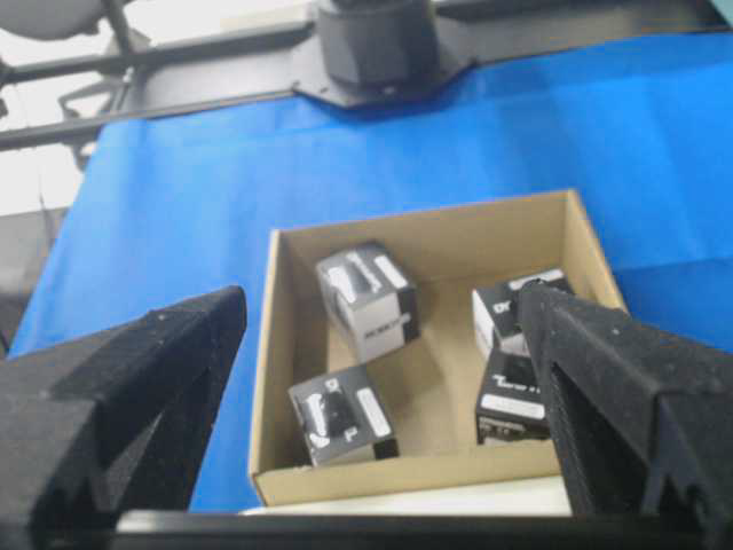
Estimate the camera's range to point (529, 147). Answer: Approx. 68.4 cm.
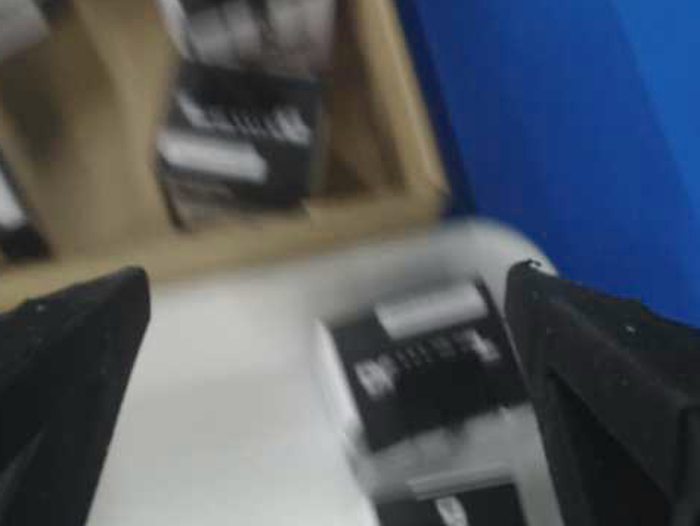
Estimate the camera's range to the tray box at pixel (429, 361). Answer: Approx. 31.6 cm.
